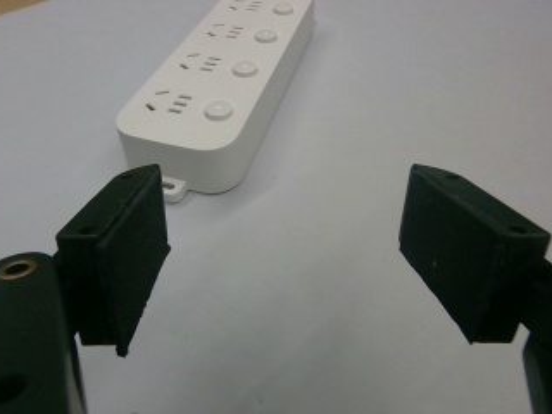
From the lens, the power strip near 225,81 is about 21.8 centimeters away.
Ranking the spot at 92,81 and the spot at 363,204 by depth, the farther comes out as the spot at 92,81.
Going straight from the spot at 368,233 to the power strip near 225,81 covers 11.8 centimeters.
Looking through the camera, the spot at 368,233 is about 18.8 centimeters away.
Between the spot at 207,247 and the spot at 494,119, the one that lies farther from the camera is the spot at 494,119.
